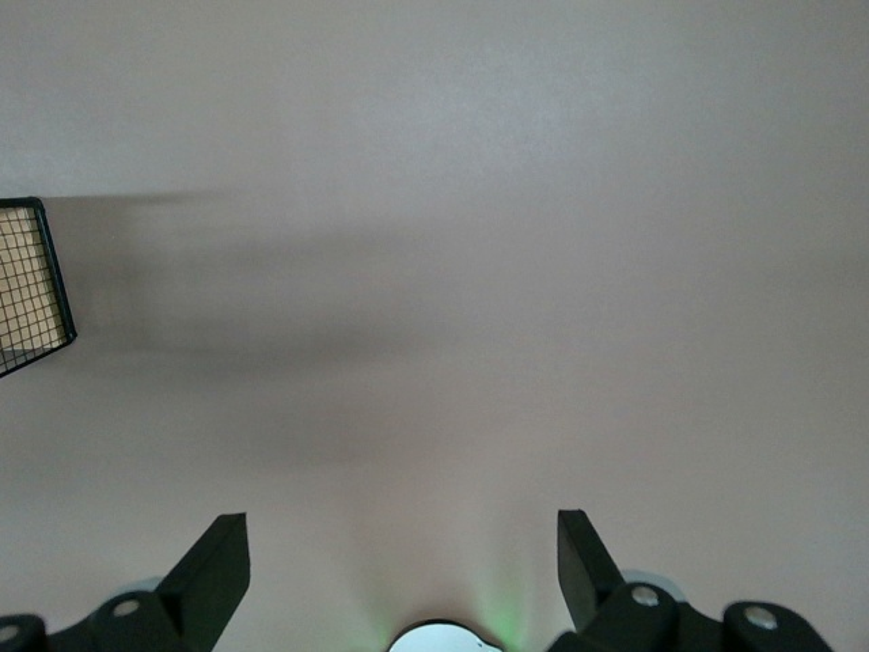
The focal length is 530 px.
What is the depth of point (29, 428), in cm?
61.7
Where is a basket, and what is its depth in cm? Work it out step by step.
Pixel: (33, 285)
Endpoints: (38, 198), (38, 359)
Size in pixels = 359 − 198 = 161 px
Physical size ≈ 17.2 cm
Depth = focal length × physical size / size in pixels = 530 × 17.2 / 161 = 56.6 cm
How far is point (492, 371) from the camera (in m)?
0.622
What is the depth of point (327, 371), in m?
0.613
